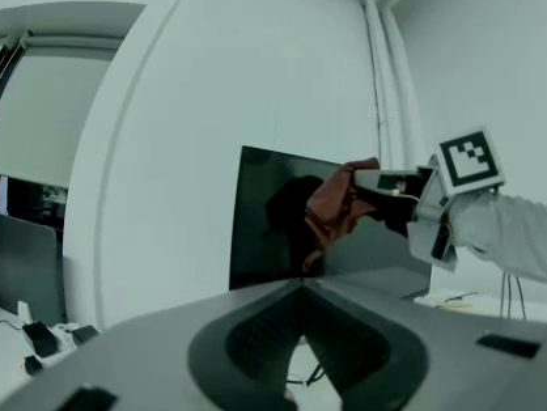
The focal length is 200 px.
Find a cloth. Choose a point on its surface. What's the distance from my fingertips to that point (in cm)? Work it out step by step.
Where the fingertips would meet: at (316, 275), depth ~ 11.0 cm
Cloth: at (335, 210), depth ~ 29.0 cm
Forward = object depth - fingertip depth = 29.0 - 11.0 = 18.0 cm
Right of the fingertips ~ 4.0 cm
Down from the fingertips ~ -1.5 cm
Total distance = sqrt(forward**2 + right**2 + down**2) = sqrt(18.0**2 + 4.0**2 + (-1.5)**2) = 18.5 cm
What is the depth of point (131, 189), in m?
0.423
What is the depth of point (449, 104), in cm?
92.6
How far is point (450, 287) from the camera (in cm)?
78.3
